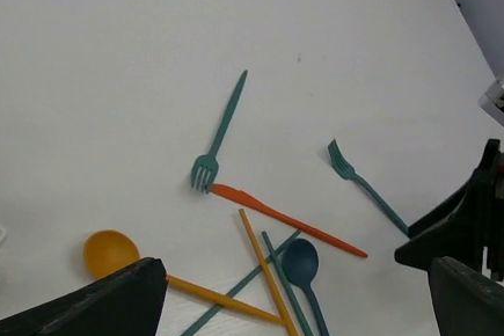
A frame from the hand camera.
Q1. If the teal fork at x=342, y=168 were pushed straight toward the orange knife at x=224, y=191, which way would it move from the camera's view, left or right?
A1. left

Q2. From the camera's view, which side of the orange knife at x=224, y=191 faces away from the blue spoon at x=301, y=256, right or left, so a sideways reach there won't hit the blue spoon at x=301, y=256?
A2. left

